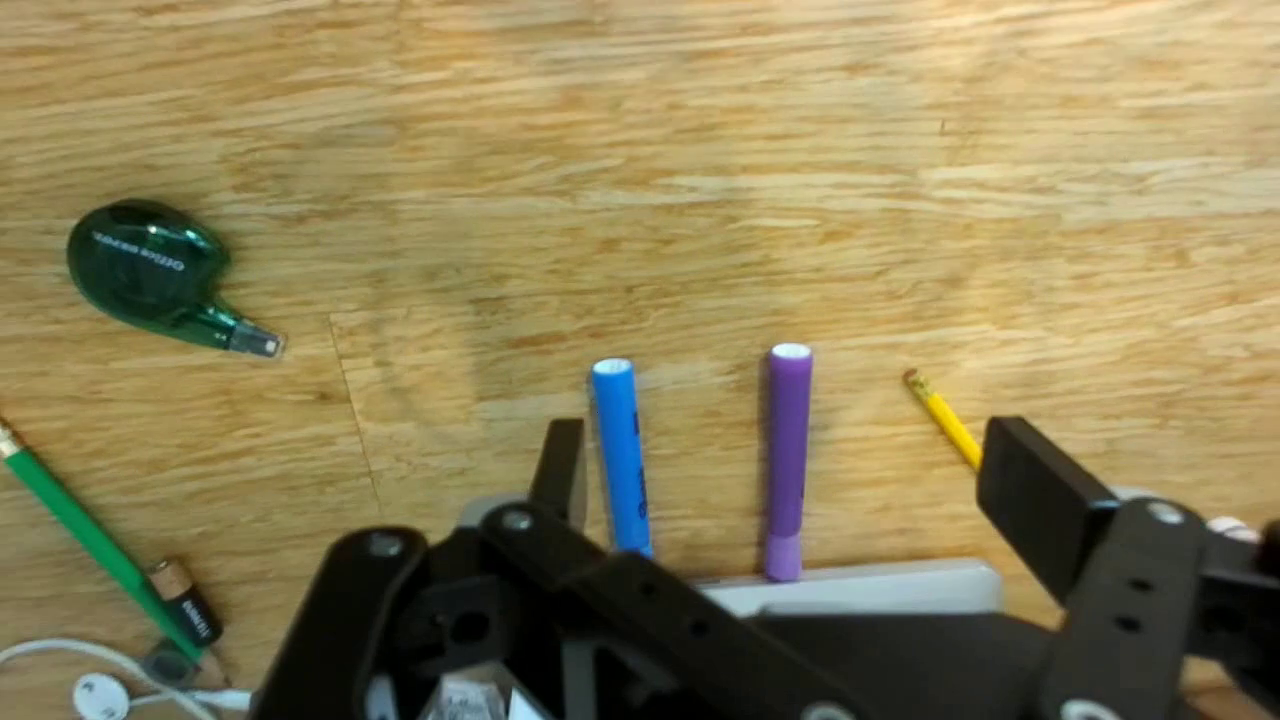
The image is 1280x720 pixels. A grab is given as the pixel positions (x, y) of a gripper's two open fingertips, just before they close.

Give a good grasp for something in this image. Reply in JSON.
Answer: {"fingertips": [[172, 345], [219, 205]]}

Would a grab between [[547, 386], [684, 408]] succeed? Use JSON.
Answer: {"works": true}

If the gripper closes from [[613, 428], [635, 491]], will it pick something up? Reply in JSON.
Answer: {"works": false, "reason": "too_narrow"}

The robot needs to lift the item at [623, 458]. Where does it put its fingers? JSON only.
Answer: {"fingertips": [[581, 452], [664, 445]]}

